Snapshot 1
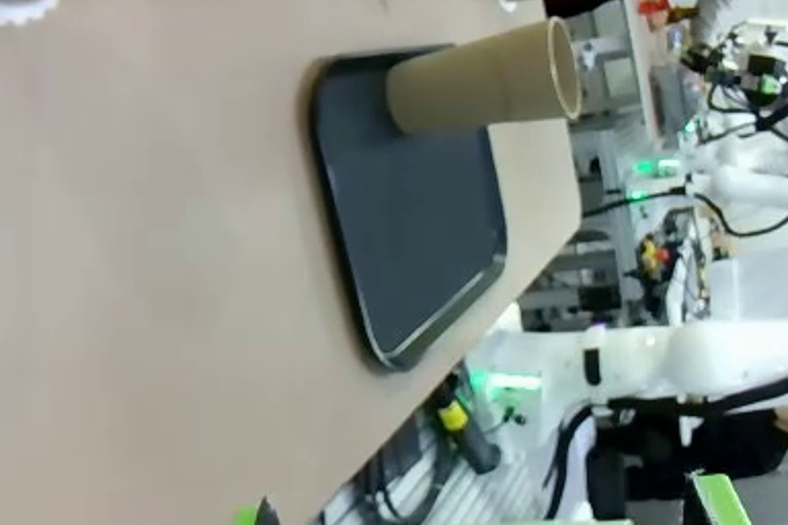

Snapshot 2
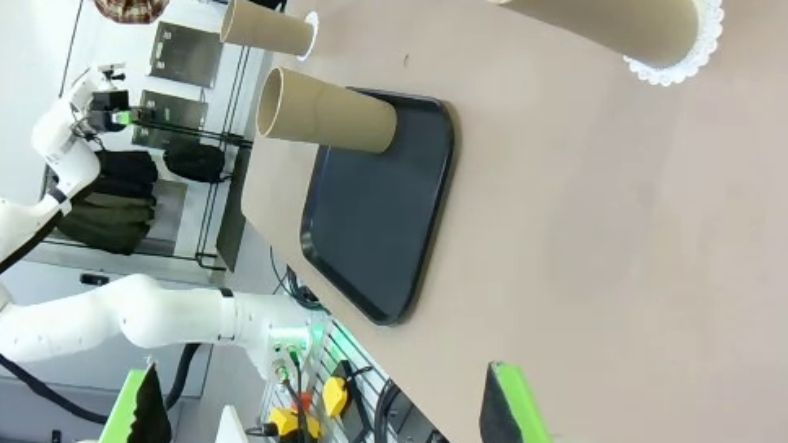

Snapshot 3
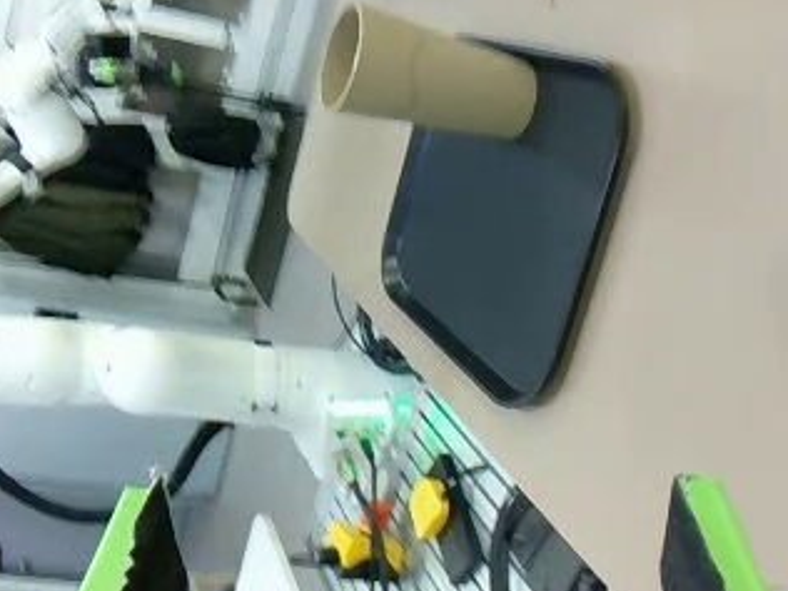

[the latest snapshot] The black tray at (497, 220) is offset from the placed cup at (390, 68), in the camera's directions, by 0.087 m right, 0.106 m down and 0.094 m forward.
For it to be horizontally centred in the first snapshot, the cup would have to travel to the left.
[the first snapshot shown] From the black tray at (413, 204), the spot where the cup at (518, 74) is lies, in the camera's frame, 0.087 m right, 0.100 m up and 0.087 m back.
